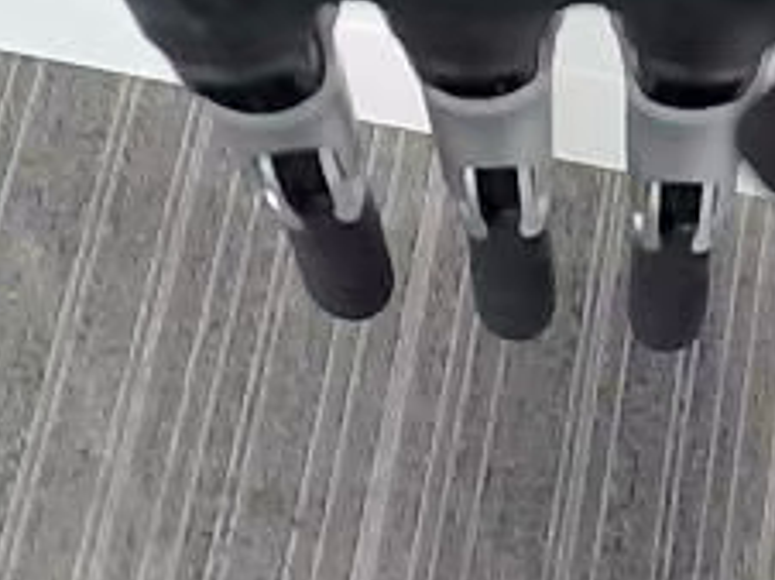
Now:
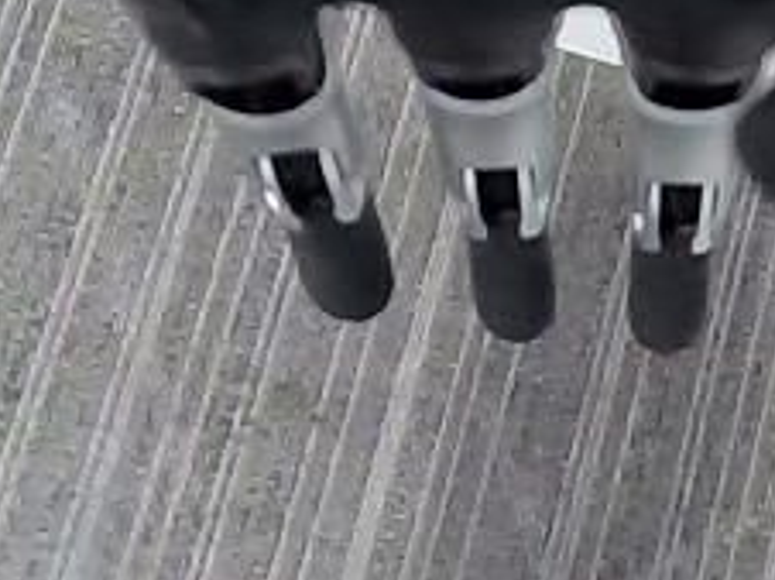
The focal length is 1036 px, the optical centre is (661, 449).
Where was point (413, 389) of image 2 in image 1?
[388, 485]
